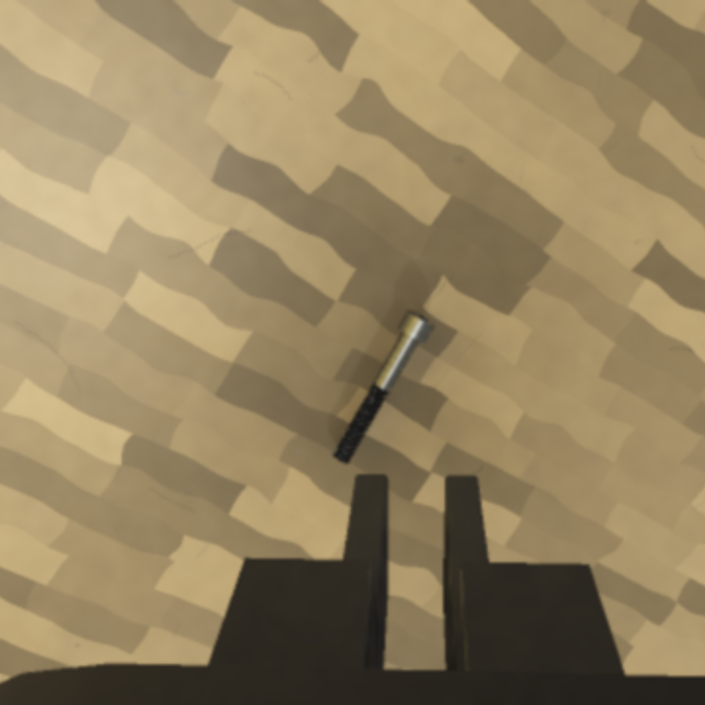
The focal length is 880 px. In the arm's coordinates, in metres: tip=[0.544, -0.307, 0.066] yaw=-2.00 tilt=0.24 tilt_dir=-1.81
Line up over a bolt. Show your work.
Bolt: pixel (384, 382)
Spot straight below the gripper: (345, 393)
Error right in the image: about 0.008 m
Error up in the image: about 0.004 m
Image right, in the arm's axes = (cos(yaw), sin(yaw)) = (cos(-2.00), sin(-2.00)) = (-0.416, -0.909)
Image up, in the arm's axes = (-sin(yaw), cos(yaw)) = (0.909, -0.416)
Move = error right * image right + error up * image up = 0.008 * (-0.416, -0.909) + 0.004 * (0.909, -0.416) = (0.000, -0.009) m
Target = tip + move = (0.544, -0.307) + (0.000, -0.009) = (0.544, -0.316) m
Length of the move = sqrt(0.000^2 + (-0.009)^2) = 0.009 m
Lined up before the move (within 0.02 m)? 0.009 < 0.02, so yes
